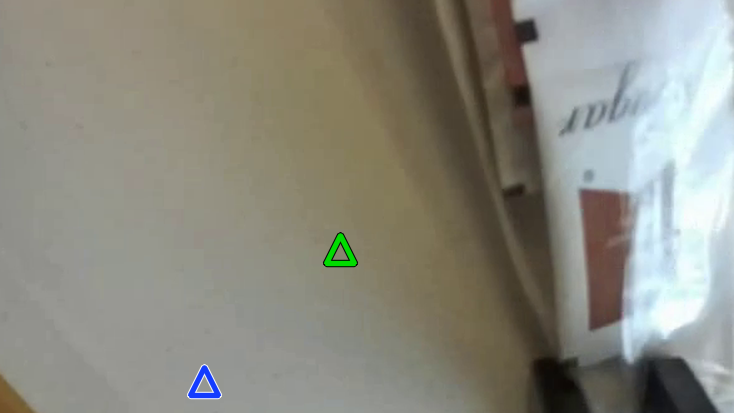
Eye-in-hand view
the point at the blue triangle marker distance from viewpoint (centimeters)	17.5
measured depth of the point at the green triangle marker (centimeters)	16.9
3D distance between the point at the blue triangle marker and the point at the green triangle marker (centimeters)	3.7
